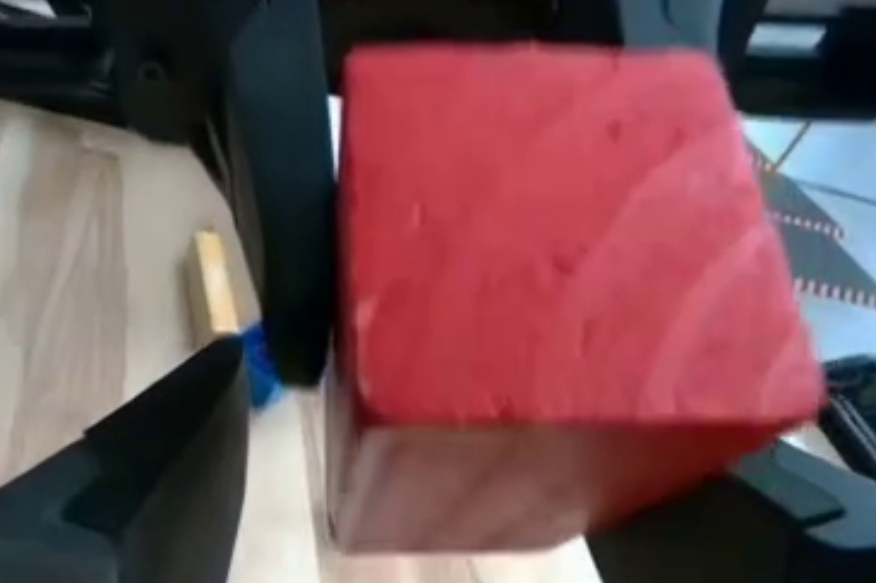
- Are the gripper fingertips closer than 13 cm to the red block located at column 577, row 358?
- yes
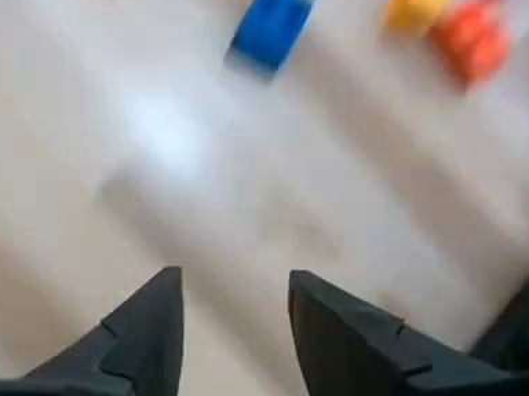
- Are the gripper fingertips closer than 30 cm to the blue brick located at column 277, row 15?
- yes
